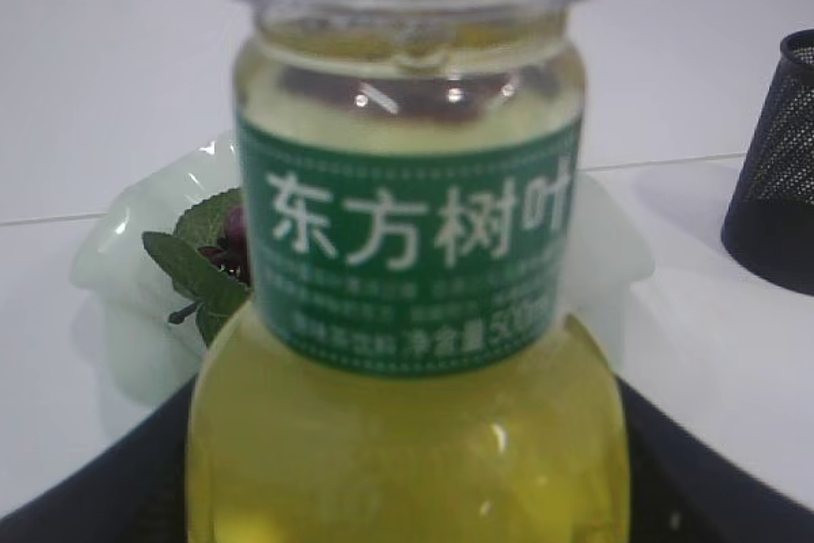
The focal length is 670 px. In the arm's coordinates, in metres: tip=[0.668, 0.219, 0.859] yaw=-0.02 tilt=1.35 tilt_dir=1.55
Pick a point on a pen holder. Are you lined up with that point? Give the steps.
Pen holder: at (775, 219)
Going straight down, the gripper lands: below the image
Offset right in the image ≈ 0.178 m
Offset up in the image ≈ 0.187 m
Image right, in the arm's axes = (cos(yaw), sin(yaw)) = (cos(-0.02), sin(-0.02)) = (1.000, -0.020)
Image up, in the arm's axes = (-sin(yaw), cos(yaw)) = (0.020, 1.000)
Move = offset right × image right + offset up × image up = 0.178 × (1.000, -0.020) + 0.187 × (0.020, 1.000) = (0.182, 0.183) m
New position = tip + move = (0.668, 0.219) + (0.182, 0.183) = (0.850, 0.402) m
Distance to move = √(0.182² + 0.183²) = 0.258 m
Lined up (within 0.02 m)? 0.258 ≥ 0.02, so no
